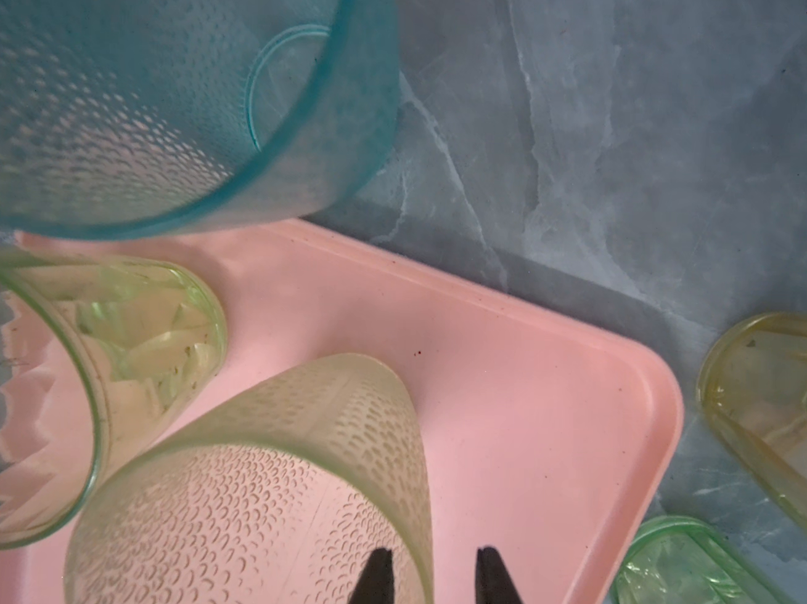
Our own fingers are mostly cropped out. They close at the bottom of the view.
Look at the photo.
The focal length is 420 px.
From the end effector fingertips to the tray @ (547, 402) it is 0.098 metres.
